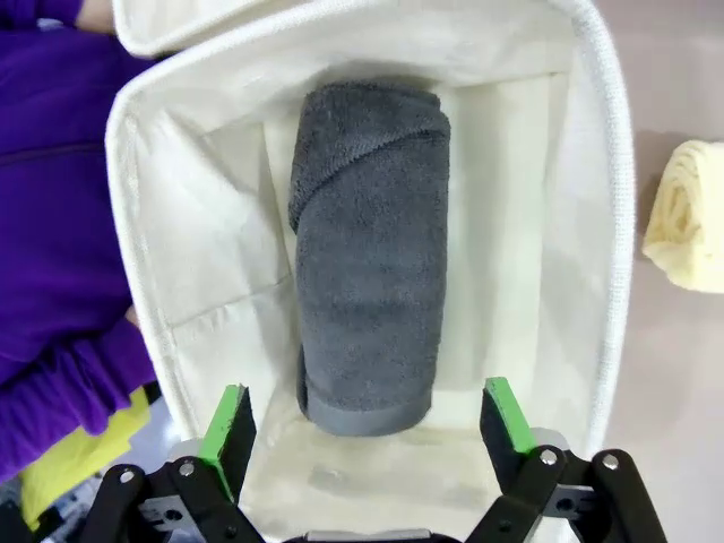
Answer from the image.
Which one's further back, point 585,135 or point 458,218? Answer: Point 458,218
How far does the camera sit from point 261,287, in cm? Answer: About 27.0 cm
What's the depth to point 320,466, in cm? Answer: About 27.6 cm
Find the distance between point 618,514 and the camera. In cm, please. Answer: About 6.8 cm
